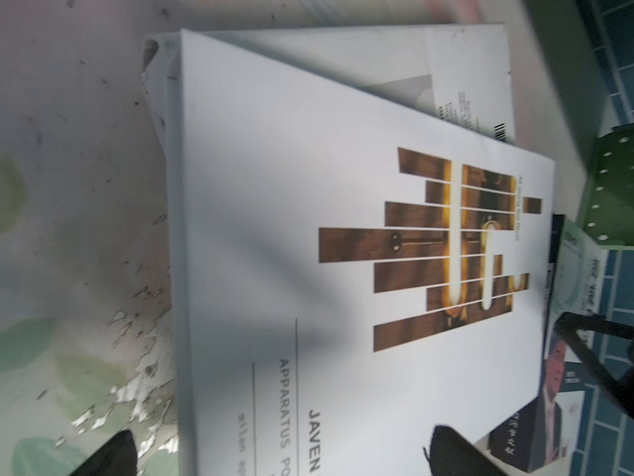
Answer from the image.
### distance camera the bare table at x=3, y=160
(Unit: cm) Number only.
10.5

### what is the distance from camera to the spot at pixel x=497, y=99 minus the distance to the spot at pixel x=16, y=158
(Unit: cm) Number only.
14.8

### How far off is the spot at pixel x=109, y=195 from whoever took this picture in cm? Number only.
12.5

